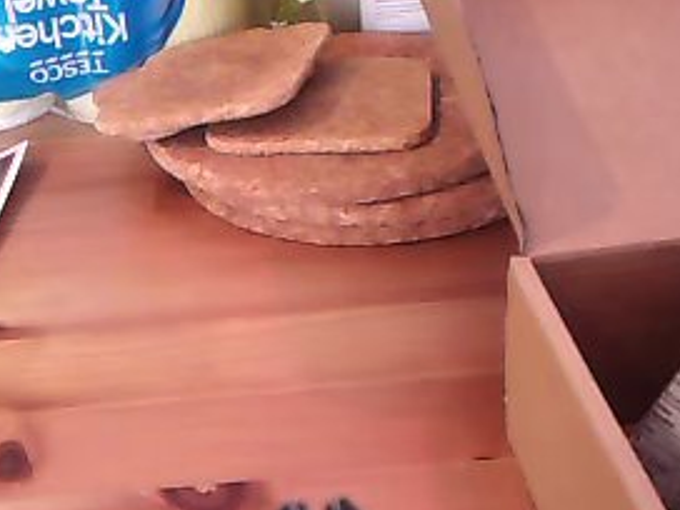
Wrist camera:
measured depth of the spot at column 78, row 188	499 mm.
measured depth of the spot at column 191, row 188	460 mm.
the spot at column 363, row 303 camera depth	405 mm.
point-to-point distance the spot at column 78, row 188–the spot at column 448, row 373	213 mm.
the spot at column 448, row 373 or the spot at column 601, row 421 farther away	The spot at column 448, row 373.
